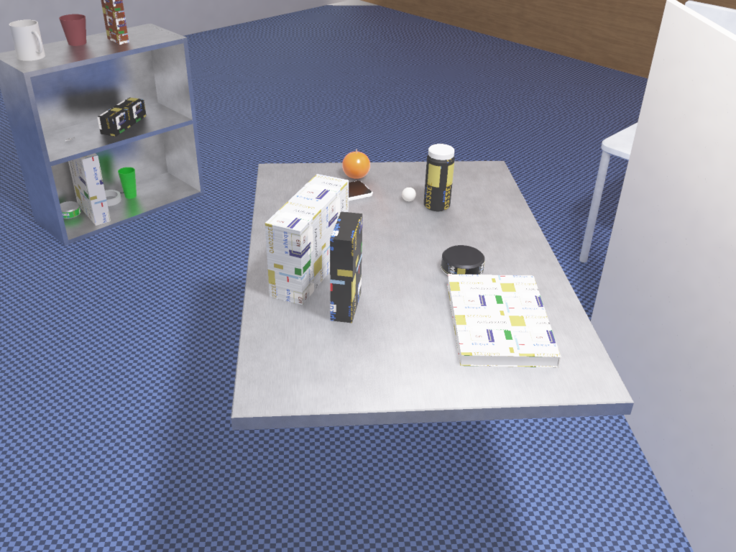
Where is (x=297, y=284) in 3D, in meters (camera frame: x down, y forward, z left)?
(0.016, 1.350, 0.129)

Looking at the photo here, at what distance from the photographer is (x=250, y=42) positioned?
15.869ft

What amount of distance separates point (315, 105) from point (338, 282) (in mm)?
2806

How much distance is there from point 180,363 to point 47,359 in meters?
0.39

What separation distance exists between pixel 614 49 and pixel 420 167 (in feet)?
10.33

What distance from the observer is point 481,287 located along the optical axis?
1.39 meters

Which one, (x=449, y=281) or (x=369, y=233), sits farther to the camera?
(x=369, y=233)

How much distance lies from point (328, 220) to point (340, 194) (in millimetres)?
62

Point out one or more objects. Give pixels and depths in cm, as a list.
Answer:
- book (501, 322): 130.3 cm
- box (304, 238): 130.8 cm

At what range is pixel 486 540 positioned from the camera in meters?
1.68

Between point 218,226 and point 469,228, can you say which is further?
point 218,226

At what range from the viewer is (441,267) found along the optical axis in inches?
58.03

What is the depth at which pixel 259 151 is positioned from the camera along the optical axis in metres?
3.42

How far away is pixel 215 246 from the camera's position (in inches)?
106.92

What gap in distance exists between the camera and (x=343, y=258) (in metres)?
1.26

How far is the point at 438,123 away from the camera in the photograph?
375.7 cm

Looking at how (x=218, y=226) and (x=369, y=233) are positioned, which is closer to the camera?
(x=369, y=233)

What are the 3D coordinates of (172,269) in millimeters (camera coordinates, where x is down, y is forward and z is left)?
(-24, 2586, 682)
